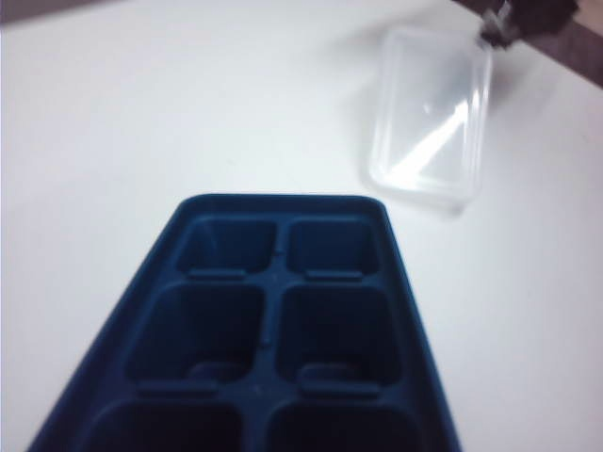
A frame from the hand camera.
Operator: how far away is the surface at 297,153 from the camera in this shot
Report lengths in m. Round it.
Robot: Depth: 0.25 metres.
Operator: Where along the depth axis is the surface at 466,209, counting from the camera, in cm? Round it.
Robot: I'd say 26 centimetres.
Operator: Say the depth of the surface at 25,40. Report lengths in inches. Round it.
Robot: Roughly 10 inches.
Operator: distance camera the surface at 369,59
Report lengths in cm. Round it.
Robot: It's 34 centimetres away.
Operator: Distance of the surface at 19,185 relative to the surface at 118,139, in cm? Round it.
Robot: It's about 5 centimetres.
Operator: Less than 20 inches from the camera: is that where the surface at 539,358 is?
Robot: yes
